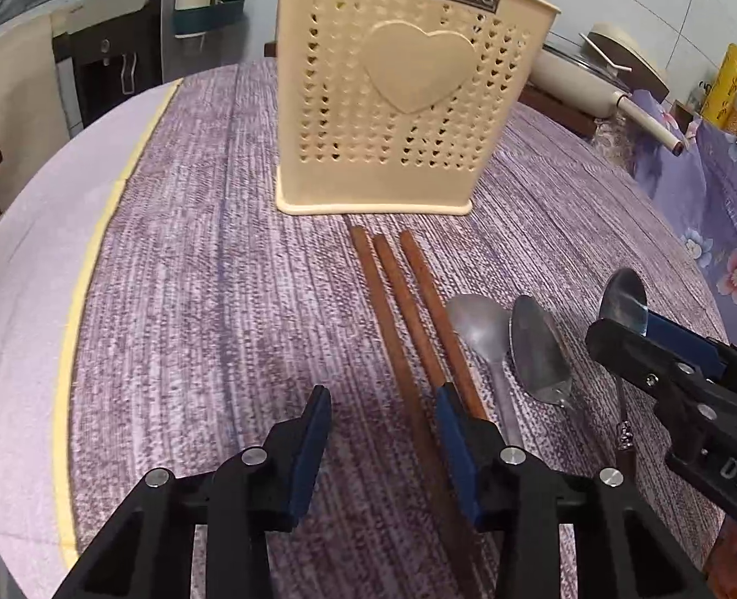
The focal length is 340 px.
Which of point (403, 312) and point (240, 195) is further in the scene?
point (240, 195)

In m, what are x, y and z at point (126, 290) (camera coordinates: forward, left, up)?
(0.148, 0.131, 0.006)

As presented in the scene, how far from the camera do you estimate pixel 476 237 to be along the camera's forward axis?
0.688ft

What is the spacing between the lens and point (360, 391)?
136 millimetres

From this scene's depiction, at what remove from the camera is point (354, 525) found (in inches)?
4.01

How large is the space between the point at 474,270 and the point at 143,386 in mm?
184

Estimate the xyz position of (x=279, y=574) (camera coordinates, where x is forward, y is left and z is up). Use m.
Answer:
(0.086, 0.033, -0.096)

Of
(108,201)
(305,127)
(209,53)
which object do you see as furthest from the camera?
(209,53)

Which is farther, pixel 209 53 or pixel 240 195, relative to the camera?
pixel 209 53

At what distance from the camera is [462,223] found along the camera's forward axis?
0.712 ft

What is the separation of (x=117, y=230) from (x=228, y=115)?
0.595ft

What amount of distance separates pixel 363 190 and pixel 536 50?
0.133 m

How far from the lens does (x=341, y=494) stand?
10.9 centimetres

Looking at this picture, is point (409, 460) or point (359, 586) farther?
point (409, 460)

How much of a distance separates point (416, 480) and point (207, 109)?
383 mm

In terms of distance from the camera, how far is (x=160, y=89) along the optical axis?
33.8 cm

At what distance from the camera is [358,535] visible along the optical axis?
0.100 metres

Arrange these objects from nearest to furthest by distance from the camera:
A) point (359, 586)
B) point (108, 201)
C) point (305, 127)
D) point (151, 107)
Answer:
point (359, 586) → point (305, 127) → point (108, 201) → point (151, 107)

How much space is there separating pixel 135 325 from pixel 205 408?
0.195 feet

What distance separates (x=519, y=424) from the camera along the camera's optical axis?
134 millimetres

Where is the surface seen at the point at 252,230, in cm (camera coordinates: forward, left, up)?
(18.6, 6.7, 4.0)

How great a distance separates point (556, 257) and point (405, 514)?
0.642ft

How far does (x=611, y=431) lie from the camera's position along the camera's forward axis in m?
0.134
